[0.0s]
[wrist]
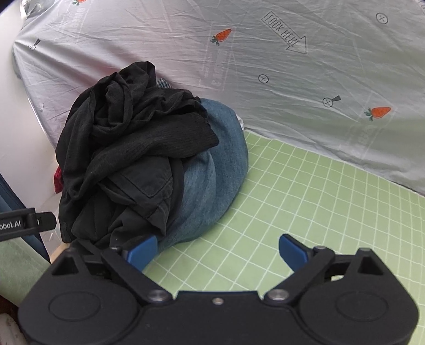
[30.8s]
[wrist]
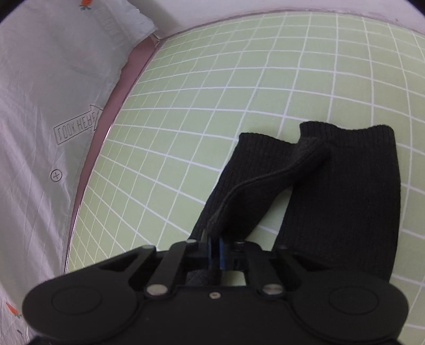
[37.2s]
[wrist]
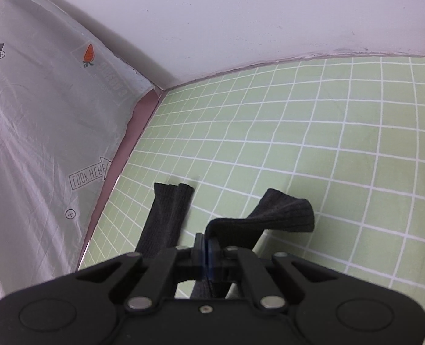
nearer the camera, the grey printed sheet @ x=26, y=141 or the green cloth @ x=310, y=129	green cloth
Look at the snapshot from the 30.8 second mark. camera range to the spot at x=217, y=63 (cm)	27.2
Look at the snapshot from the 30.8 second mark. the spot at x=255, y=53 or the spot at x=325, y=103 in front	spot at x=325, y=103
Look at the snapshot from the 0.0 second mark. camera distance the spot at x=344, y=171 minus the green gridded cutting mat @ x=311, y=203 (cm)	6.5
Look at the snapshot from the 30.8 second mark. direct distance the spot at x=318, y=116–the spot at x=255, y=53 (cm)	14.7
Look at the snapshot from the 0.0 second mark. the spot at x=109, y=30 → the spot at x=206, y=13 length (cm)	28.6
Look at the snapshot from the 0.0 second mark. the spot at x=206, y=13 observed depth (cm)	45.2
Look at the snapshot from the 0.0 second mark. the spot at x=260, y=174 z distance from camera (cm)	50.6
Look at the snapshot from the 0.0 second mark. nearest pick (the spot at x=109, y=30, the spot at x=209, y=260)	spot at x=209, y=260
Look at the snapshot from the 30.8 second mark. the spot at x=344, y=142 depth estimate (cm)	13.7
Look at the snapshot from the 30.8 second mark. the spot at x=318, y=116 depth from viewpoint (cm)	17.4
